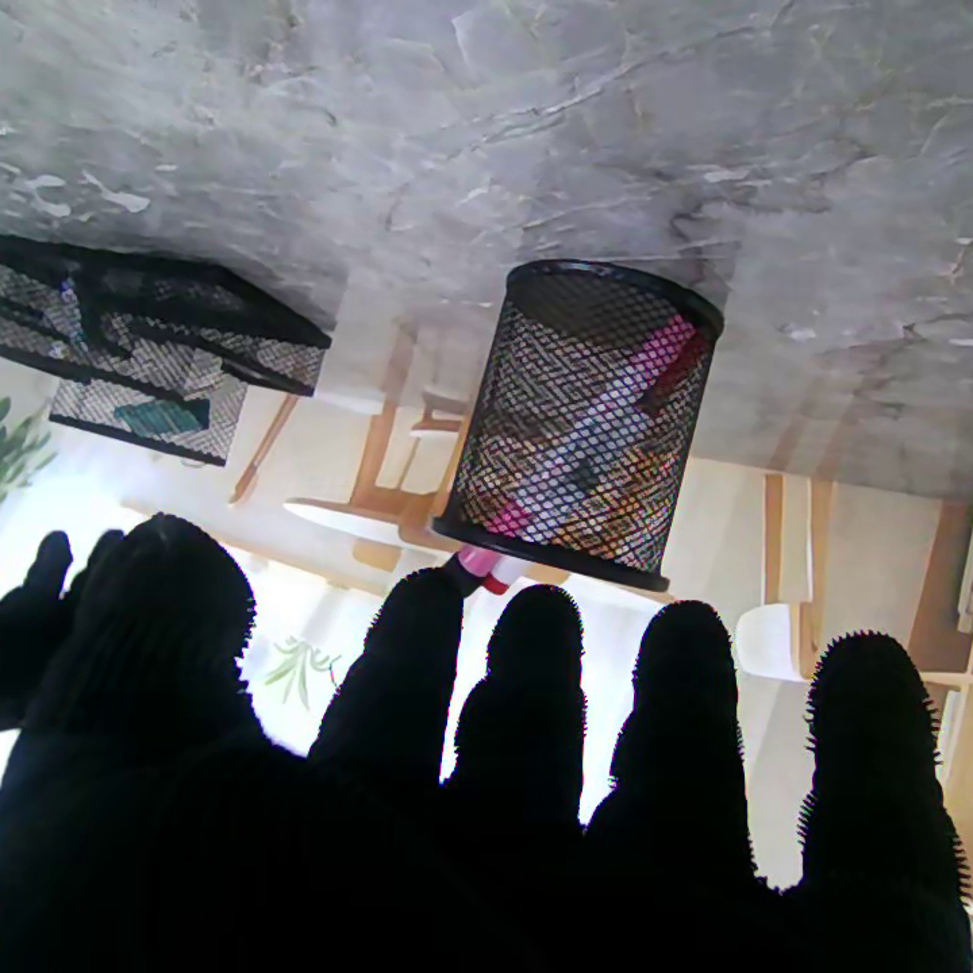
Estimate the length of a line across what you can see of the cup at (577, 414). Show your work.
True size ≈ 7.8 cm
Endpoints: (480, 390), (690, 442)
Size in the image = √((690 − 480)² + (442 − 390)²) = 216 px
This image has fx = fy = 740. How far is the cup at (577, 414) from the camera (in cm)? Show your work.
Depth = focal length × true size / size in the image = 740 × 7.8 / 216 = 26.7 cm
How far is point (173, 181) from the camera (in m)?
0.27
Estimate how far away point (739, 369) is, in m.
0.31
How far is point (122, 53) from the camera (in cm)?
18.6
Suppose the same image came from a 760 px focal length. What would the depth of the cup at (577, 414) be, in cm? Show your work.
Depth = focal length × true size / size in the image = 760 × 7.8 / 216 = 27.4 cm
